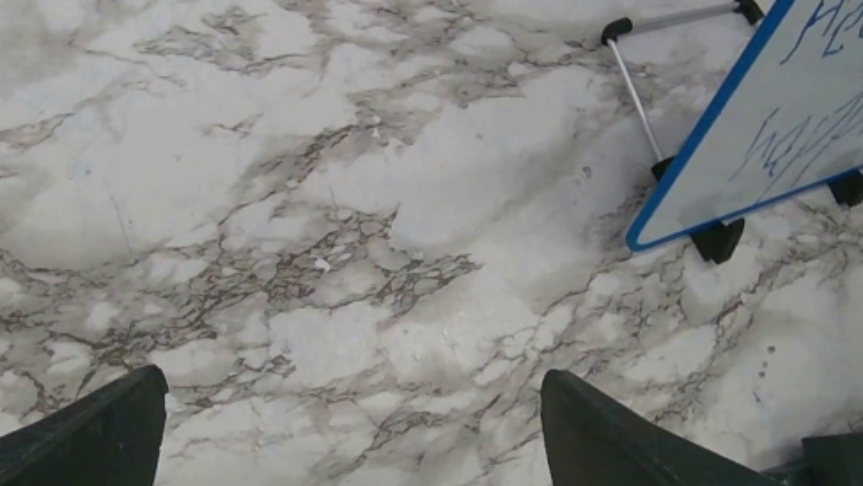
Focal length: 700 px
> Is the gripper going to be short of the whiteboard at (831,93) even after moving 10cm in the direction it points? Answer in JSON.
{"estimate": true}
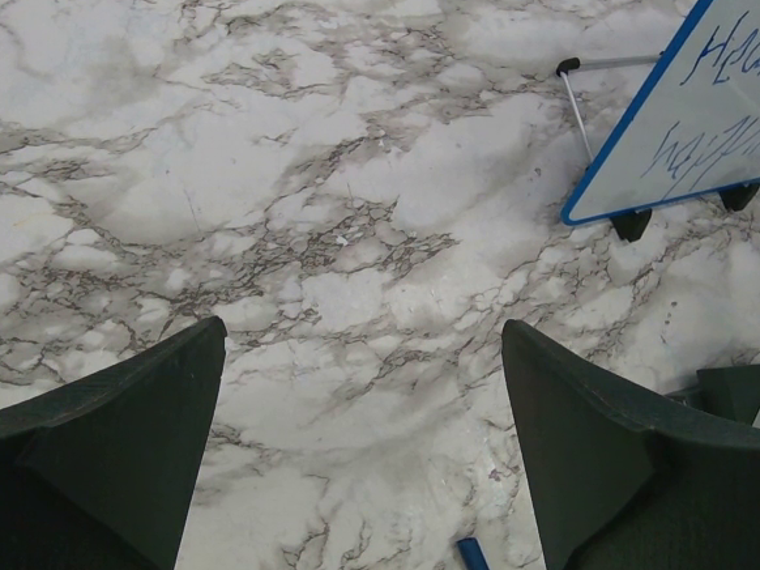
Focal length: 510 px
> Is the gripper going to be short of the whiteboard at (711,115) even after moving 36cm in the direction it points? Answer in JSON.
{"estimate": false}
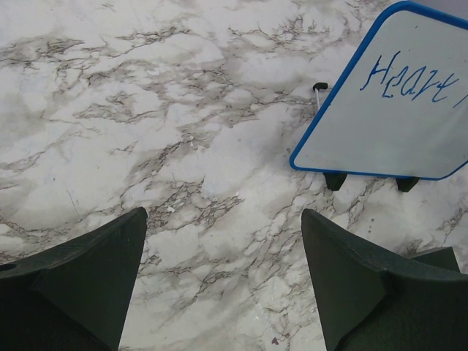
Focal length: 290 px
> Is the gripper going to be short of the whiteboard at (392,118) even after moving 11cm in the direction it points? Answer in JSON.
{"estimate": true}
